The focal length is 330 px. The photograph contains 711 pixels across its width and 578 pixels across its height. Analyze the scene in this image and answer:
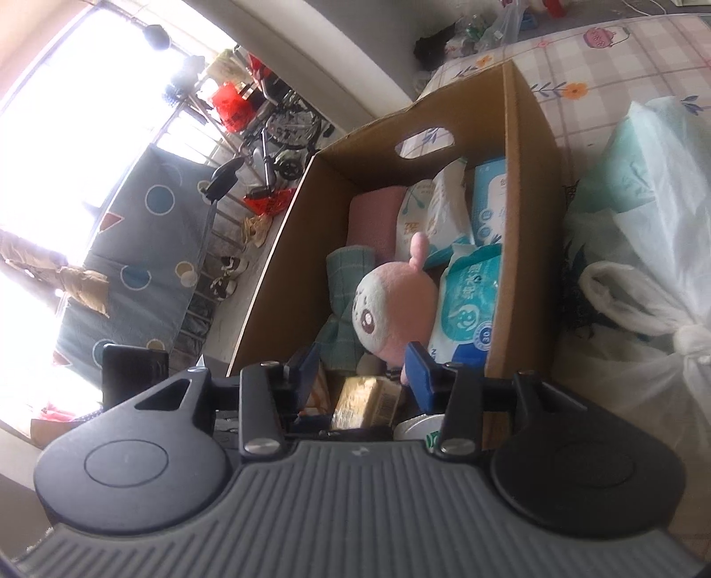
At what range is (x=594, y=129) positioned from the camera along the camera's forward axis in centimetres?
25.8

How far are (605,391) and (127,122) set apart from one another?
285.2cm

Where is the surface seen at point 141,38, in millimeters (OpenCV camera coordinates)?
(-1723, -1840, 1701)

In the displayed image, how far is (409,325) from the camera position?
0.276 meters

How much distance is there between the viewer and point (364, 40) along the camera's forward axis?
4.357ft

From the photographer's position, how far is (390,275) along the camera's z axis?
30.2 cm

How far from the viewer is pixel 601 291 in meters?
0.148

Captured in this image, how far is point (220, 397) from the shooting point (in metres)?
0.079

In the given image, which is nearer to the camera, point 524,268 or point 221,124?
point 524,268

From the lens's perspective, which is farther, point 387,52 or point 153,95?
point 153,95

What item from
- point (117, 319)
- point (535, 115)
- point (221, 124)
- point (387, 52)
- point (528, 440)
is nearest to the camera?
point (528, 440)

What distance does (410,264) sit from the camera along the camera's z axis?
308mm

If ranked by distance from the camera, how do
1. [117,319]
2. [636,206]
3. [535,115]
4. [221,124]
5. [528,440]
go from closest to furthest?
[528,440] < [636,206] < [535,115] < [117,319] < [221,124]

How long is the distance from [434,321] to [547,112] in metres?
0.284

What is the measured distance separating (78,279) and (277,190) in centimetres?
145.5

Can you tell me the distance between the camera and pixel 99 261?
176.3 centimetres

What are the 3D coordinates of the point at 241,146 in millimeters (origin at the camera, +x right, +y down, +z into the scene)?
(-794, -836, 2033)

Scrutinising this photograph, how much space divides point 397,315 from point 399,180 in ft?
0.738

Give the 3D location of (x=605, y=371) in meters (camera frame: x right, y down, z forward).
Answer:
(0.131, 0.053, 0.136)

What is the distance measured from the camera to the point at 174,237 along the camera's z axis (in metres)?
2.100

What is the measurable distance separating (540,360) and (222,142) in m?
2.657

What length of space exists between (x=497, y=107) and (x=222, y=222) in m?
2.378

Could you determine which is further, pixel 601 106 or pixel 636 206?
pixel 601 106
